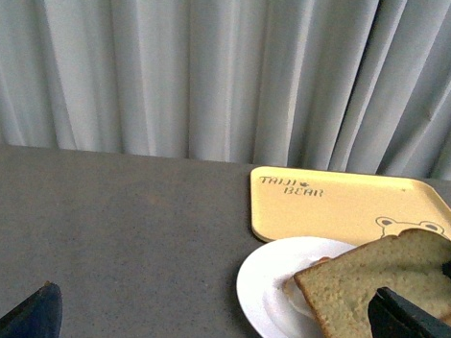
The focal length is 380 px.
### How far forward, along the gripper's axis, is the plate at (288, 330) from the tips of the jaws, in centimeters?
20.1

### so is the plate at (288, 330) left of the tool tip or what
no

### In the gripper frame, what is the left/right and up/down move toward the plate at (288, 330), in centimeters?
10.4 to the right, 22.5 down

